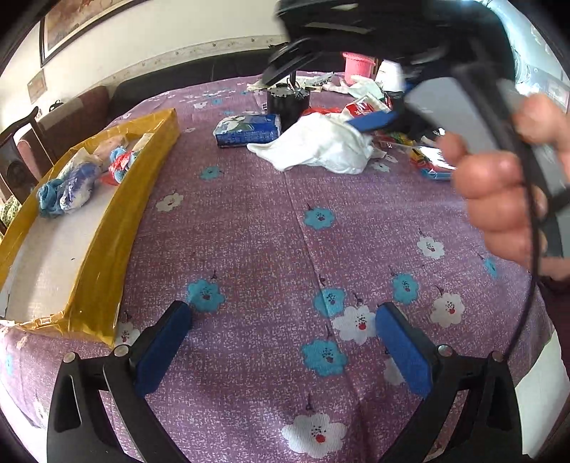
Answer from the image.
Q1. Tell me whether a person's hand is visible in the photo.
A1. Yes, on the right.

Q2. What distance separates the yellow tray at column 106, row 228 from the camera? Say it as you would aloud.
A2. ten centimetres

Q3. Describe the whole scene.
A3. A table covered with a purple, flower-patterned cloth holds a yellow-edged container with crumpled items on the left and a cluster of packets and other objects at the far end. A hand on the right holds a dark device, and two dark gripper fingers with blue inner surfaces reach in from the bottom. Dark seating stands along the wall behind the table.

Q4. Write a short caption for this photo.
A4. Handheld gripper over a flowery purple tablecloth

